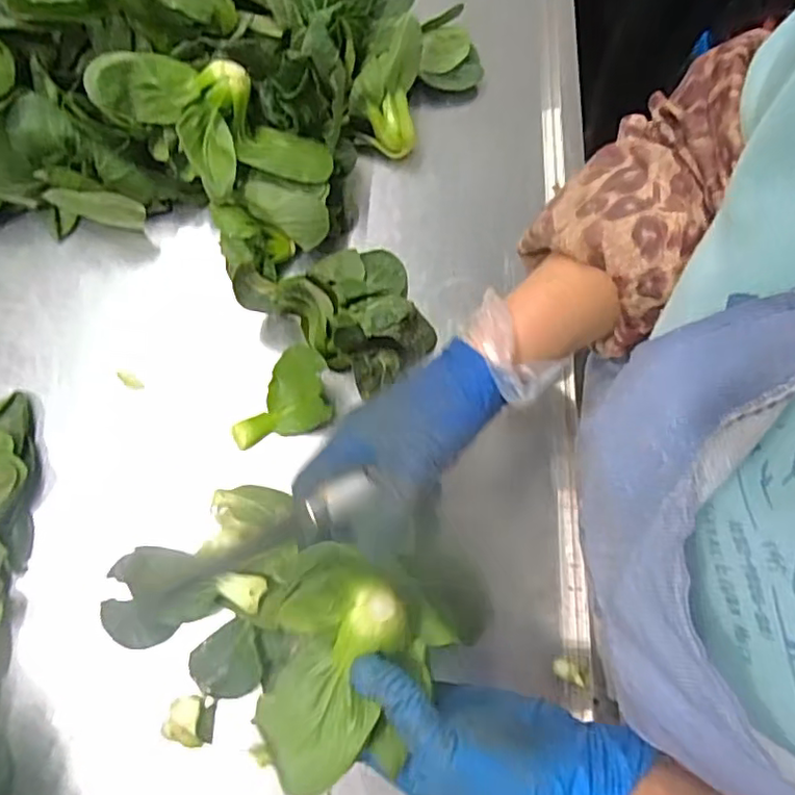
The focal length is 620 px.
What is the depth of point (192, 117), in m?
0.442
